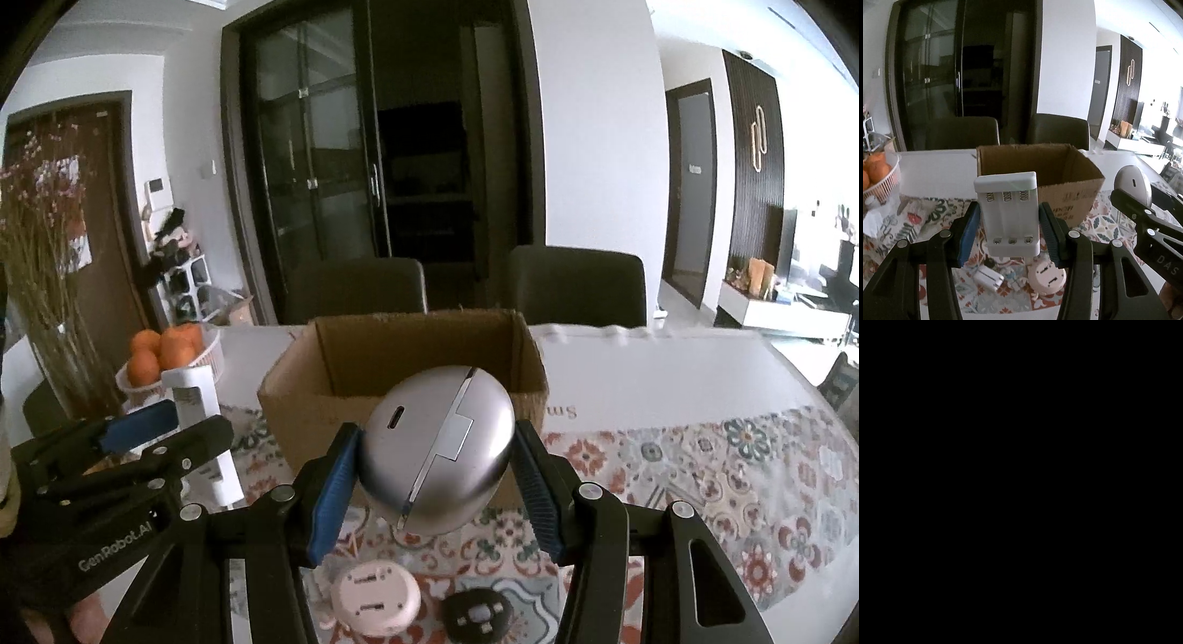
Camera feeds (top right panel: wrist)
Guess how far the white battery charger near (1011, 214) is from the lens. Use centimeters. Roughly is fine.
approx. 11cm
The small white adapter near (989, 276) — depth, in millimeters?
approx. 181mm
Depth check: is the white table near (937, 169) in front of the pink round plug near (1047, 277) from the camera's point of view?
no
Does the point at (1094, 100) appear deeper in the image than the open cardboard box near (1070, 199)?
yes
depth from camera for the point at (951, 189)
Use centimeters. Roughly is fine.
approx. 40cm
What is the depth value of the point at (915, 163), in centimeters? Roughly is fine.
approx. 49cm
